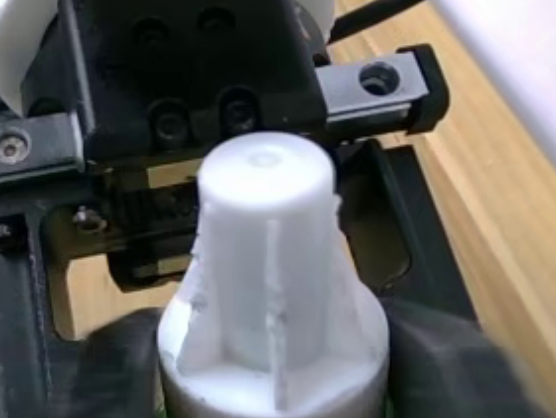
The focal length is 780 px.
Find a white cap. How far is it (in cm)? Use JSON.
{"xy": [272, 325], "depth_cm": 7.5}
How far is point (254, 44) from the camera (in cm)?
12.3
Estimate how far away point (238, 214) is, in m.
0.070
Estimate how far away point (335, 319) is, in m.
0.078
